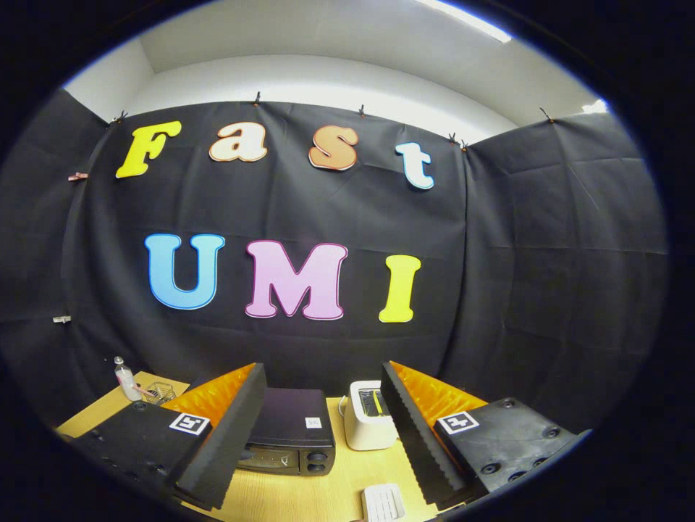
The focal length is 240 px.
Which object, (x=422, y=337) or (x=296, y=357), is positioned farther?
(x=422, y=337)

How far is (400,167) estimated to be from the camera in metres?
1.00

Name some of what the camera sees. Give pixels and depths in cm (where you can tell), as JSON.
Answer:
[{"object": "little wire basket", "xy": [160, 392]}, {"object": "small clear bottle", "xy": [126, 380]}, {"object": "white pop-up toaster", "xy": [367, 415], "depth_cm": 44.4}, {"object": "toaster oven", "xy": [291, 429], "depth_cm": 33.0}, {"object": "light wooden table", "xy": [295, 500]}]

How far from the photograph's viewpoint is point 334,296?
0.87 m

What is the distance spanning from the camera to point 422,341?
979mm

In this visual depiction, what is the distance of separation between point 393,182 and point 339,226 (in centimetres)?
35.1

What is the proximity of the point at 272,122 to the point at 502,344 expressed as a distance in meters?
1.51

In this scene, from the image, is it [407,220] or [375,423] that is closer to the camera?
[375,423]

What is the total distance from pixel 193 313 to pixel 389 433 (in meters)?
0.79

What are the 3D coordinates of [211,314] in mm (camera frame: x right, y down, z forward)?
(-497, 222, 745)

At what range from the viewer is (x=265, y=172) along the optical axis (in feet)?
2.71

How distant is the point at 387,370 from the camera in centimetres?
12.8

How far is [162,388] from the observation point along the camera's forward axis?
55.6 cm

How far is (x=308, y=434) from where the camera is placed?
32.1 centimetres

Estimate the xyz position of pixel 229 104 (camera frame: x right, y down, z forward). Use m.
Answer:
(-0.535, -0.879, 0.785)

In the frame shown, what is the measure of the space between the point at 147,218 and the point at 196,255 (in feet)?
1.00

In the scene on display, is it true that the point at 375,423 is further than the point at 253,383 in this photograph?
Yes

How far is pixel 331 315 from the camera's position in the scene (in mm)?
867
